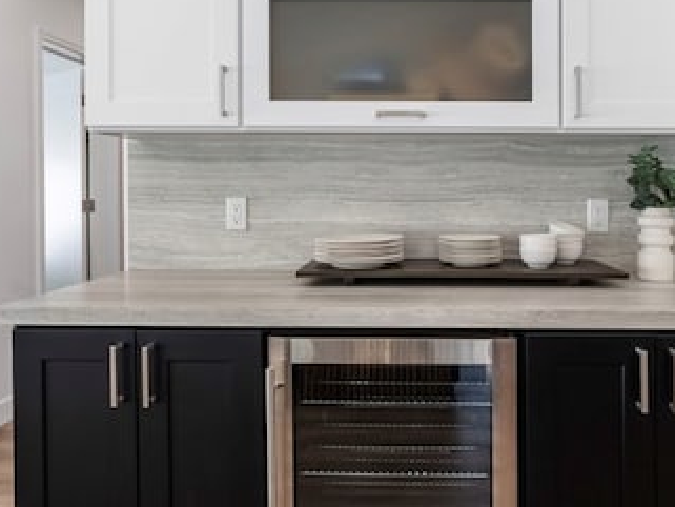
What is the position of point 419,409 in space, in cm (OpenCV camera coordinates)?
(20, 37, 164)

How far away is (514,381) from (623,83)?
0.91 m

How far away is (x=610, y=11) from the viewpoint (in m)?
1.77

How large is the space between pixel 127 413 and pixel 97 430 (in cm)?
8

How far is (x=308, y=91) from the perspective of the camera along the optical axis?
1.93 m

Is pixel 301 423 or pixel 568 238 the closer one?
pixel 301 423

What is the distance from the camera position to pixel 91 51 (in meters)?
1.95

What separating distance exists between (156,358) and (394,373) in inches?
22.0

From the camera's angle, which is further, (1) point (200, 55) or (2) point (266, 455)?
(1) point (200, 55)

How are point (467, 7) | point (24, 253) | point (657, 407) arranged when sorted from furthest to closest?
1. point (24, 253)
2. point (467, 7)
3. point (657, 407)

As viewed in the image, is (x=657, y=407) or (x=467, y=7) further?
(x=467, y=7)

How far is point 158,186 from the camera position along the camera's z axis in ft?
7.76

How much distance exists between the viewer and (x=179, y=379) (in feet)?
5.43

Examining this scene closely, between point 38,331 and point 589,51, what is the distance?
1.60m

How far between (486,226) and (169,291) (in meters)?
1.04

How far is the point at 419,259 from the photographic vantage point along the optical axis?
7.24 feet

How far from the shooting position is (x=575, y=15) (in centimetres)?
178

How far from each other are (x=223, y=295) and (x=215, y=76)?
63cm

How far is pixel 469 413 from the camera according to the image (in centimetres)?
160

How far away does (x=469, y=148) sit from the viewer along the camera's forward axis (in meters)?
2.22

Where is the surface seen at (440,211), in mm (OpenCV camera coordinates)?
(355, -146, 2252)

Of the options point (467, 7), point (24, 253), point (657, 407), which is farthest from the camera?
point (24, 253)

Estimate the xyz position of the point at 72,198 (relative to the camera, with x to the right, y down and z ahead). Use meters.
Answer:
(-1.84, -0.40, 4.90)
